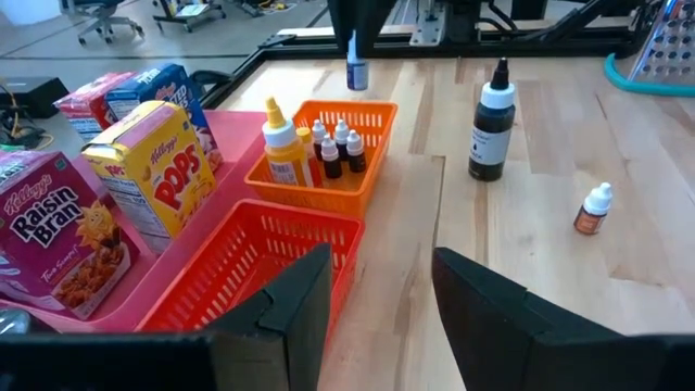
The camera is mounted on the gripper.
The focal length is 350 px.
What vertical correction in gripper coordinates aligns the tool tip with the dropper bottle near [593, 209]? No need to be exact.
Down 0.05m
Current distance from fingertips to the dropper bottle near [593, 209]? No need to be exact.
~0.26m
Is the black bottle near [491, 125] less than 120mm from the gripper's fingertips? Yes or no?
No
